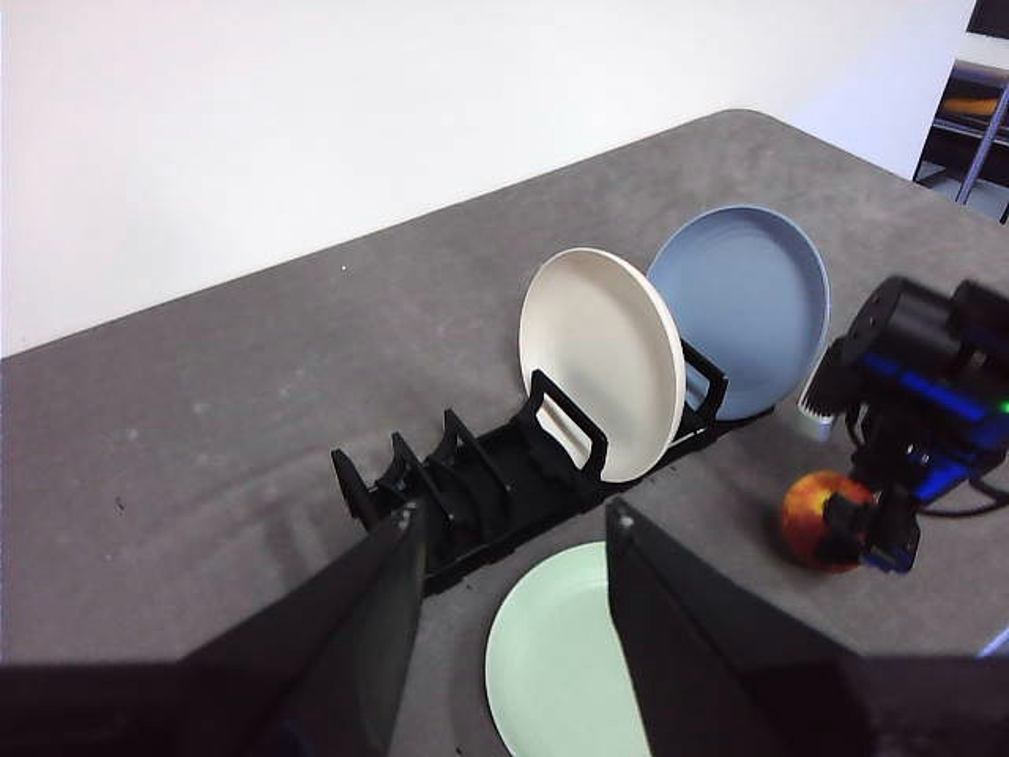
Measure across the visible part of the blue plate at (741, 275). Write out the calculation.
True size ≈ 18.5 cm
Opposite edges: (706, 212), (795, 387)
Size in the image = √((795 - 706)² + (387 - 212)²) = 196 px
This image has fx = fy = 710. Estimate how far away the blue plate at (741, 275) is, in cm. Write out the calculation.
Depth = focal length × true size / size in the image = 710 × 18.5 / 196 = 67.0 cm
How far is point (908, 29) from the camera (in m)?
1.299
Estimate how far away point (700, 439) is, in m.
0.666
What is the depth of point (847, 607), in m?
0.555
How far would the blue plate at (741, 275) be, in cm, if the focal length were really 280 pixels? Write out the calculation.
Depth = focal length × true size / size in the image = 280 × 18.5 / 196 = 26.4 cm
